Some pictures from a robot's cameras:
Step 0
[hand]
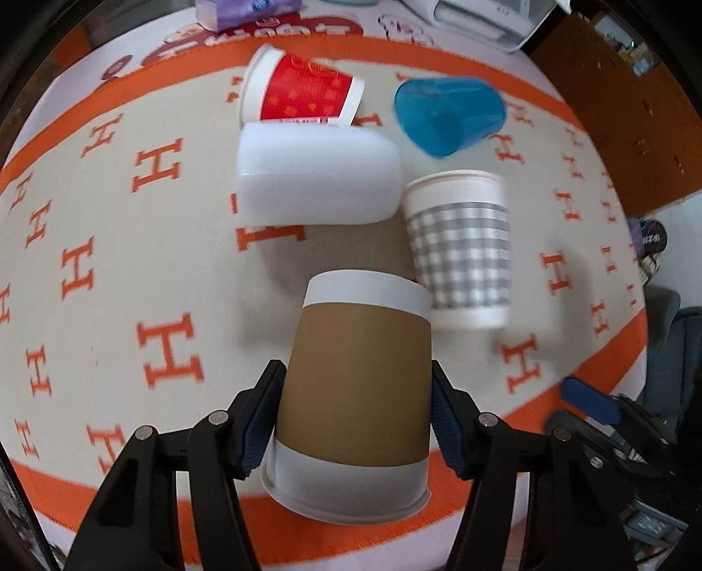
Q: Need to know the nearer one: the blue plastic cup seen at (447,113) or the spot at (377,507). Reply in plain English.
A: From the camera's viewpoint, the closer of the blue plastic cup seen at (447,113) and the spot at (377,507) is the spot at (377,507).
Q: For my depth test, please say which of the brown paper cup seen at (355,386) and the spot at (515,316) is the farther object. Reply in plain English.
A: Of the brown paper cup seen at (355,386) and the spot at (515,316), the camera is farther from the spot at (515,316).
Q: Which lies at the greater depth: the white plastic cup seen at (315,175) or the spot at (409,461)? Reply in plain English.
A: Checking the white plastic cup seen at (315,175) against the spot at (409,461), the farther from the camera turns out to be the white plastic cup seen at (315,175).
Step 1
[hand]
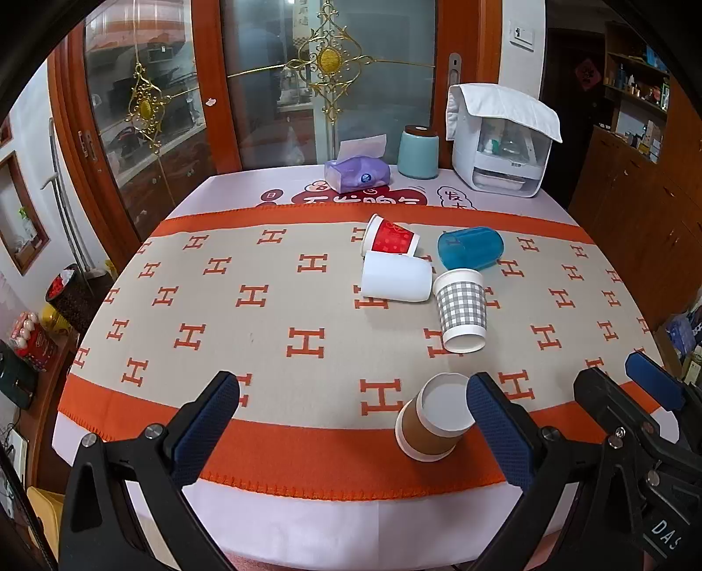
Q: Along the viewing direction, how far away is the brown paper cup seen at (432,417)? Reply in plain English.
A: The depth of the brown paper cup seen at (432,417) is 7.5 in.
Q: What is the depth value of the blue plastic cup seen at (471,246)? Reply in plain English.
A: Along the camera's viewing axis, the blue plastic cup seen at (471,246) is 14.8 in out.
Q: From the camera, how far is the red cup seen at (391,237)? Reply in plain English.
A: The camera sees the red cup seen at (391,237) at a depth of 15.3 in.
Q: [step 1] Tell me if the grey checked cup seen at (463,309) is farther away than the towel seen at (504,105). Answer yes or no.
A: No.
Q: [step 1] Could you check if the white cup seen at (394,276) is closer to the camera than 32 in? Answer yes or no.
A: Yes.
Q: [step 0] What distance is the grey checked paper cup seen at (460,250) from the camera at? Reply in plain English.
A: The grey checked paper cup seen at (460,250) lies at roughly 5.2 in from the camera.
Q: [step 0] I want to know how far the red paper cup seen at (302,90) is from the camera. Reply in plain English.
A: Along the camera's viewing axis, the red paper cup seen at (302,90) is 5.3 in out.
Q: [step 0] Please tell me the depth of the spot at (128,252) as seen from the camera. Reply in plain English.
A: From the lens, the spot at (128,252) is about 5.8 in away.
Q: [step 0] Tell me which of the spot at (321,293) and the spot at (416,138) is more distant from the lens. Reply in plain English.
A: Given the spot at (321,293) and the spot at (416,138), the farther one from the lens is the spot at (416,138).
